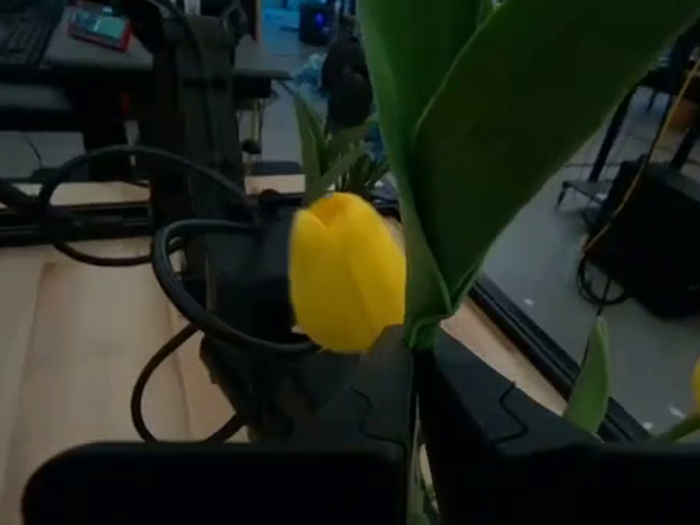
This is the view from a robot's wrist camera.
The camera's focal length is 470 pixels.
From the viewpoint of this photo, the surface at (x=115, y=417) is 43.2 centimeters away.
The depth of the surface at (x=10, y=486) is 37.1 centimeters.
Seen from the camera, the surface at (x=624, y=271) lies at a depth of 222.9 centimeters.
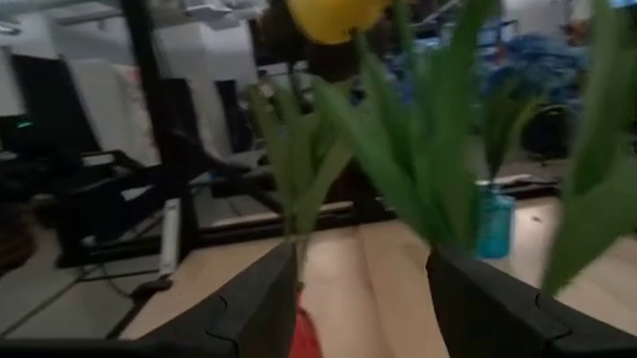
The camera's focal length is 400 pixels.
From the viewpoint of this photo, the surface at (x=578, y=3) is 464.3 centimeters away.
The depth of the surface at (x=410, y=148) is 15.5 centimeters.
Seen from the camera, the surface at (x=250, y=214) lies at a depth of 94.5 centimeters.
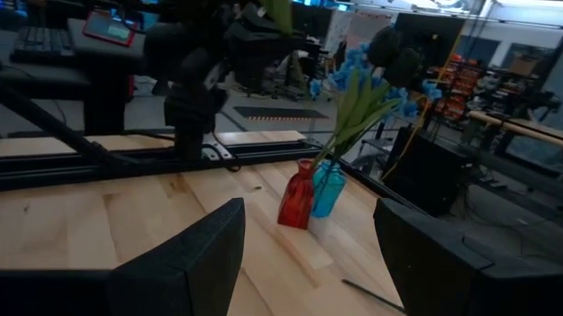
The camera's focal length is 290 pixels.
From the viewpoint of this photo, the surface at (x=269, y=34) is 31.3 centimeters away.
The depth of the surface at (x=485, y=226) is 231.2 centimeters.
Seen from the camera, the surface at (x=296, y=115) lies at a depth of 401.5 centimeters.
